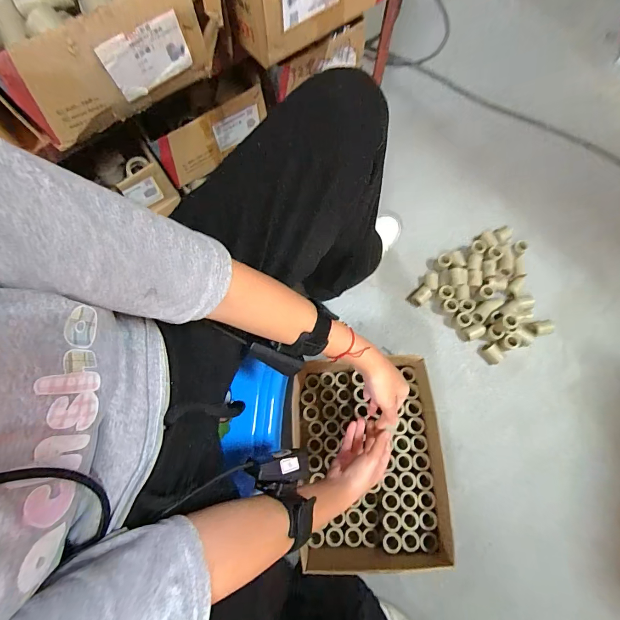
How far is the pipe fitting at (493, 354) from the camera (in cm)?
70.5
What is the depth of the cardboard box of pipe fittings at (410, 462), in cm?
59.5
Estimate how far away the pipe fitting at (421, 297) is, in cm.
74.5
